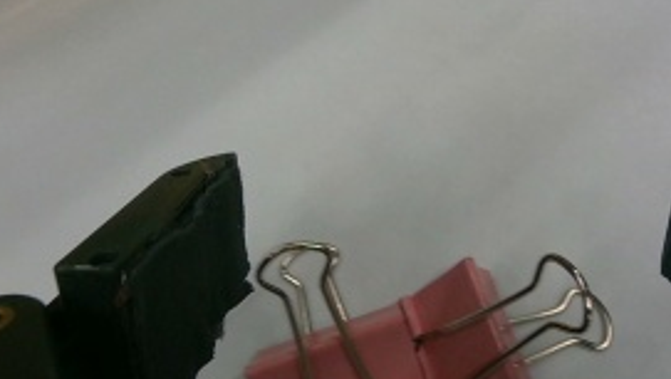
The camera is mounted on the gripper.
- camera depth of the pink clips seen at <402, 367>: 0.140m
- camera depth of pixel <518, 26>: 0.198m
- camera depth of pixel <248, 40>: 0.216m
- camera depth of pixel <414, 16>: 0.208m
